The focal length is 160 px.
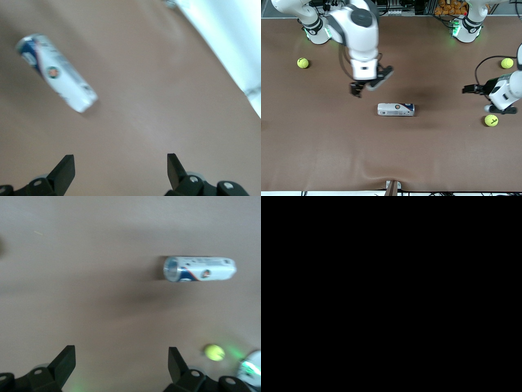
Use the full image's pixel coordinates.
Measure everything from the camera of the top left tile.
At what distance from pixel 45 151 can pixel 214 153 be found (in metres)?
0.570

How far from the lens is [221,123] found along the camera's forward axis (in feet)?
1.898

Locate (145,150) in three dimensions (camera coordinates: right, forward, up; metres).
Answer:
(0.045, 0.516, -0.170)

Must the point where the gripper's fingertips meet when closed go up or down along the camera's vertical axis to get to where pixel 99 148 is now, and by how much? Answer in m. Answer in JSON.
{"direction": "down", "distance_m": 0.091}

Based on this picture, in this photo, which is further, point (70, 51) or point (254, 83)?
point (254, 83)

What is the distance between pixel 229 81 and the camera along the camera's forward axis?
1.884 ft

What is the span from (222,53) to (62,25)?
0.520m

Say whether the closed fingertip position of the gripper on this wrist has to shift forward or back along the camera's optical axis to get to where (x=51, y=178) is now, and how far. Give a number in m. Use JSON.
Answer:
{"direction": "back", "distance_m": 0.051}

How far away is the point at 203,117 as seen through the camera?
0.559 metres

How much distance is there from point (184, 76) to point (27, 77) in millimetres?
471

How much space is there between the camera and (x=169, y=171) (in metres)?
0.140

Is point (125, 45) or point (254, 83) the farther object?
point (254, 83)

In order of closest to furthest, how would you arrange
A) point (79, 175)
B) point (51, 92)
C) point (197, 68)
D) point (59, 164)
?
1. point (59, 164)
2. point (51, 92)
3. point (79, 175)
4. point (197, 68)

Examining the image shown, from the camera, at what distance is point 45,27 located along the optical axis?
42.2cm

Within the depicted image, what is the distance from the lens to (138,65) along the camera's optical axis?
1.612 ft

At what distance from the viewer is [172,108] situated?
1.736 feet

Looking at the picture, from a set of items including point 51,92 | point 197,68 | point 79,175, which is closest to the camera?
point 51,92

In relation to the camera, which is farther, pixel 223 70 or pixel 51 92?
pixel 223 70

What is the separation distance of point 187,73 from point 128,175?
1.280ft

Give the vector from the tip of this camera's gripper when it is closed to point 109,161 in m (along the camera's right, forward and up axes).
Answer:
(-0.056, 0.327, -0.136)

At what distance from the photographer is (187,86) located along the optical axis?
537 mm

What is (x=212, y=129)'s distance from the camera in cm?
57.2

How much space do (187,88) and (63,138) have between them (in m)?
0.423

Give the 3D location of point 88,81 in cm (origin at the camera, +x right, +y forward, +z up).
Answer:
(-12.6, 45.9, 5.1)

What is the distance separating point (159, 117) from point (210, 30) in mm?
335

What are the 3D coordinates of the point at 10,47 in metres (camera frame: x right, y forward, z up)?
(-0.315, 0.405, 0.131)

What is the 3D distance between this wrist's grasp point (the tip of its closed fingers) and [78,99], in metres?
0.281
